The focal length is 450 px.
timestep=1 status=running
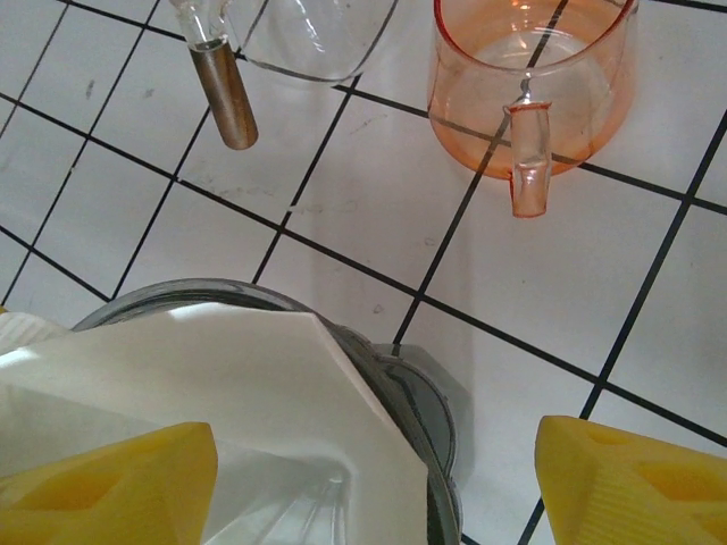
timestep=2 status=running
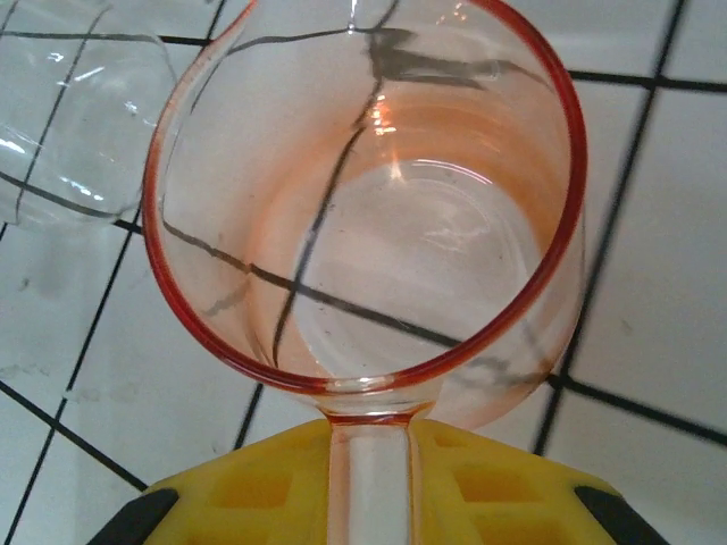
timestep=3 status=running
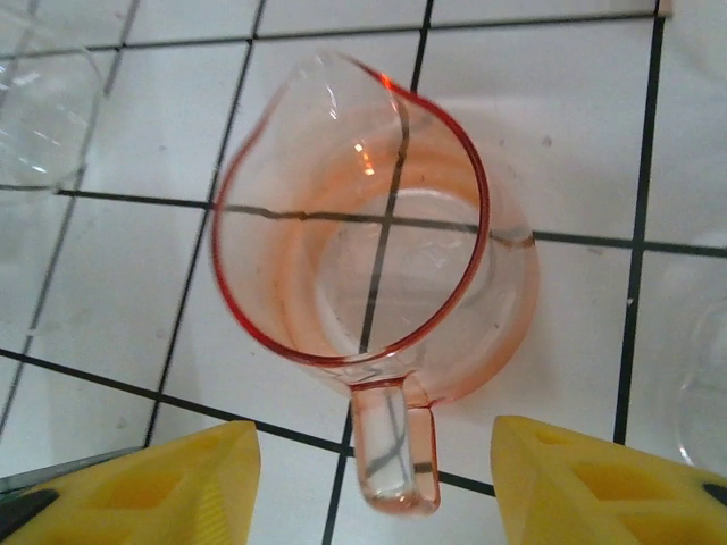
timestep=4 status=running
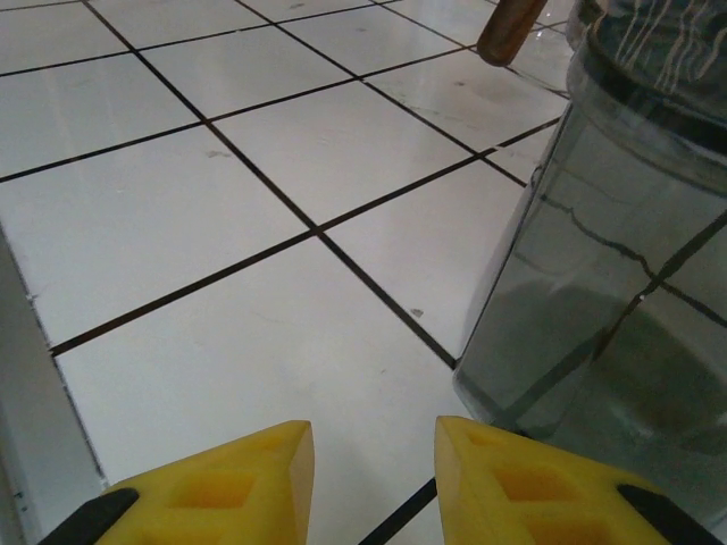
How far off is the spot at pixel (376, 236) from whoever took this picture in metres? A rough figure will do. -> 0.18
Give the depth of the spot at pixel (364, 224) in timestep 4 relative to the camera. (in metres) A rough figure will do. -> 0.19
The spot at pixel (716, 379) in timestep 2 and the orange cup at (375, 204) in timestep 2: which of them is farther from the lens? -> orange cup at (375, 204) in timestep 2
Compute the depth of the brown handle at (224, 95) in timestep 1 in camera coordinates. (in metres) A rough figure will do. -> 0.24
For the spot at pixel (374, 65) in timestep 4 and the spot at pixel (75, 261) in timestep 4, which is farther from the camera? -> spot at pixel (374, 65) in timestep 4
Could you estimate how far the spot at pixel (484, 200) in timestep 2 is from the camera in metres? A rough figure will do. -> 0.15
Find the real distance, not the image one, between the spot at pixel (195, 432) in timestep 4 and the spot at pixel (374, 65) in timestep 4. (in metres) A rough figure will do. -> 0.25
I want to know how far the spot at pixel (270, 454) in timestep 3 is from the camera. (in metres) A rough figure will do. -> 0.20
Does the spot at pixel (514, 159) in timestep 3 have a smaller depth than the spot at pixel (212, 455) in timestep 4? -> No.
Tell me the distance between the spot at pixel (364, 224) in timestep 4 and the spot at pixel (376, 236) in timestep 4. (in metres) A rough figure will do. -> 0.01
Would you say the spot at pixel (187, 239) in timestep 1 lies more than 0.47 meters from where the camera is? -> No.
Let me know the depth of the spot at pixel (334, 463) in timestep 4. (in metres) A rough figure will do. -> 0.12
